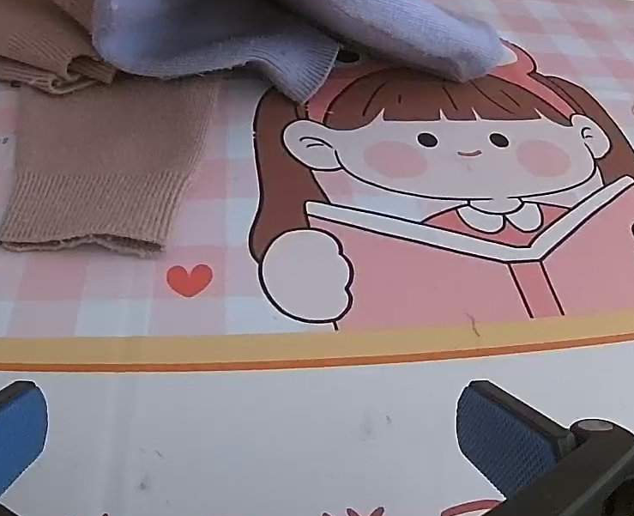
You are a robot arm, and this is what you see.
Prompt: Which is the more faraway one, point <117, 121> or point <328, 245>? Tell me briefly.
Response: Comparing point <328, 245> and point <117, 121>, the more distant object is point <117, 121>.

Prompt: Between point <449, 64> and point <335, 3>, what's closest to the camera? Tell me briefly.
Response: Point <449, 64> and point <335, 3> differ in depth, and the closer of them is point <335, 3>.

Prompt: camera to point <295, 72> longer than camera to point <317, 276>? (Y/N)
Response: Y

